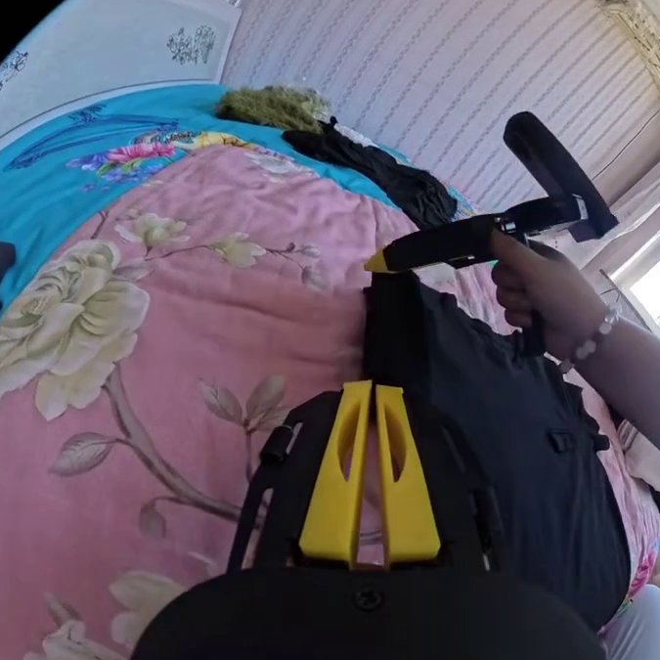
1. In this photo, does the spot at pixel (573, 548) lie less than 4.4 in from the point the shot was taken from?
A) No
B) Yes
A) No
2. Depth-wise, which is further back, the spot at pixel (432, 484) or the spot at pixel (222, 294)?
A) the spot at pixel (222, 294)
B) the spot at pixel (432, 484)
A) the spot at pixel (222, 294)
3. Does the spot at pixel (485, 429) sit beyond the 5 in mark from the camera?
A) No
B) Yes
B) Yes
4. Straight-line distance, the spot at pixel (186, 445) to the spot at pixel (573, 548)?
A) 19.4 in
B) 33.5 in
A) 19.4 in
